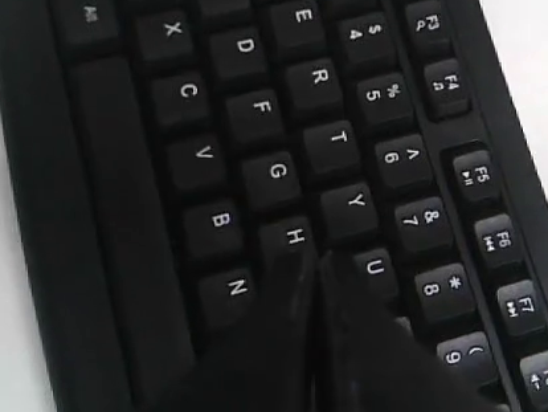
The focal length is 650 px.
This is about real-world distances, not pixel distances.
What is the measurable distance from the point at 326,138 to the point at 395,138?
2.0 cm

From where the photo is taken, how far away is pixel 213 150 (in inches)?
7.16

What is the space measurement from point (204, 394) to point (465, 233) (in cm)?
12.8

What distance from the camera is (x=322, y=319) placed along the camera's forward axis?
9.6 cm

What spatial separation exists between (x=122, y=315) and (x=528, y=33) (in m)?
0.159

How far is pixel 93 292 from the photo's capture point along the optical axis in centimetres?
18.0

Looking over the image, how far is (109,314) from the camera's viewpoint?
179mm

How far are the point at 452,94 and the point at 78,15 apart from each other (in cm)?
10.9

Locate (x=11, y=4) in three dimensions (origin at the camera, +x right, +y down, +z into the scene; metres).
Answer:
(-0.076, -0.058, 0.189)

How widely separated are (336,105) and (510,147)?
0.053 metres

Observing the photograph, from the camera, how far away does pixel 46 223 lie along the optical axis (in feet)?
0.602

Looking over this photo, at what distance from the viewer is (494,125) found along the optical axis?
0.188 meters

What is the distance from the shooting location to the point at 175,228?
182 mm

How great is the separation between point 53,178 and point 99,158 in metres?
0.014

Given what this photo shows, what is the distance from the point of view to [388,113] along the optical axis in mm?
185

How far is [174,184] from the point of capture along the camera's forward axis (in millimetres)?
180

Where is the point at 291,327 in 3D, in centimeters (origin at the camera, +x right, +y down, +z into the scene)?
(0.2, 1.6, 8.9)

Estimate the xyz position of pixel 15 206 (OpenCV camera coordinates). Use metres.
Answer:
(-0.075, 0.000, 0.196)
